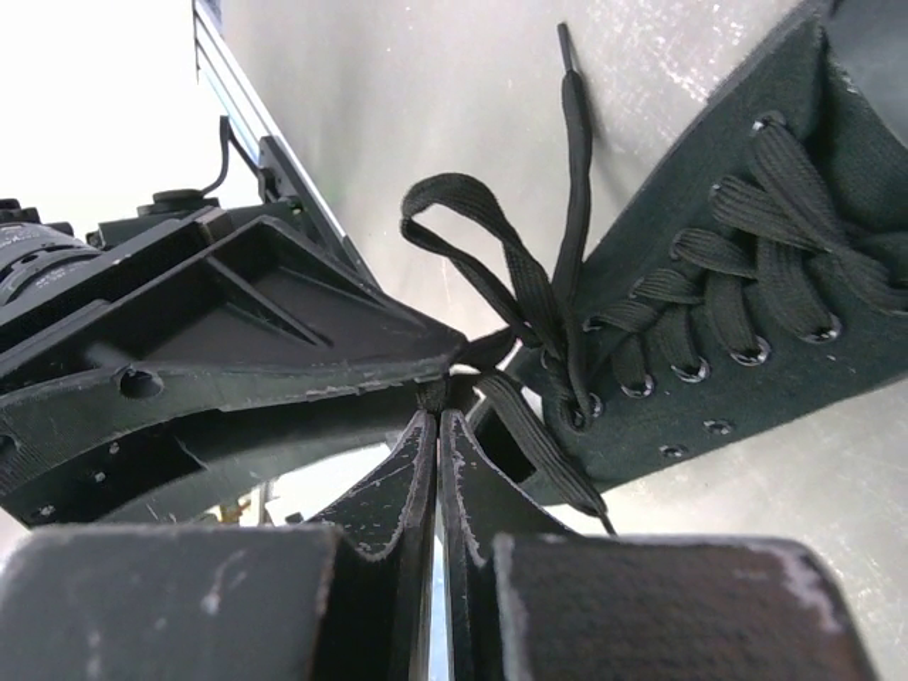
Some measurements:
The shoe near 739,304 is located 79 mm from the end effector's fingertips.
